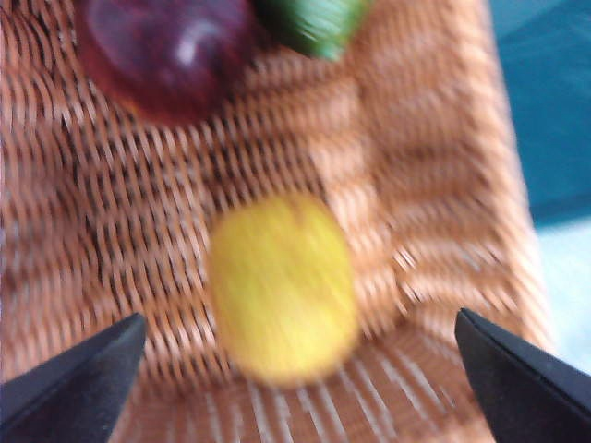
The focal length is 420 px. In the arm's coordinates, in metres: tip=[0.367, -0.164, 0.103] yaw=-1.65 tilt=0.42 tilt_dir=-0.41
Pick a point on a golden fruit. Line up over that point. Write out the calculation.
Golden fruit: at (282, 287)
Going straight down, the gripper lands at: (296, 309)
Offset right in the picture ≈ -0.005 m
Offset up in the picture ≈ 0.008 m
Picture right, in the arm's axes = (cos(yaw), sin(yaw)) = (cos(-1.65), sin(-1.65)) = (-0.079, -0.997)
Picture up, in the arm's axes = (-sin(yaw), cos(yaw)) = (0.997, -0.079)
Move = offset right · picture right + offset up · picture up = -0.005 · (-0.079, -0.997) + 0.008 · (0.997, -0.079) = (0.008, 0.004) m
Goal = tip + move = (0.367, -0.164) + (0.008, 0.004) = (0.375, -0.160) m
Distance to move = √(0.008² + 0.004²) = 0.009 m
Lined up before moving (within 0.02 m)? 0.009 < 0.02, so yes
